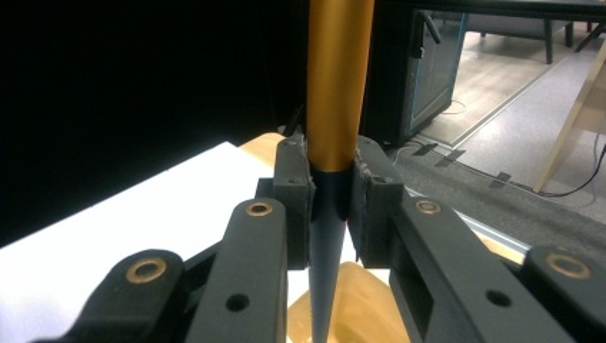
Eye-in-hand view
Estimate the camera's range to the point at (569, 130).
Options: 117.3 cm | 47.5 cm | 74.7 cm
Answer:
117.3 cm
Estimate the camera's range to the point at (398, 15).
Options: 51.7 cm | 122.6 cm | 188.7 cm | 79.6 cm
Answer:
122.6 cm
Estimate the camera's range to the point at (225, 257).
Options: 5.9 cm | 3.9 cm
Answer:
5.9 cm
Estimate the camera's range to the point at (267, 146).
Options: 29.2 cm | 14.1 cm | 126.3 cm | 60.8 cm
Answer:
60.8 cm
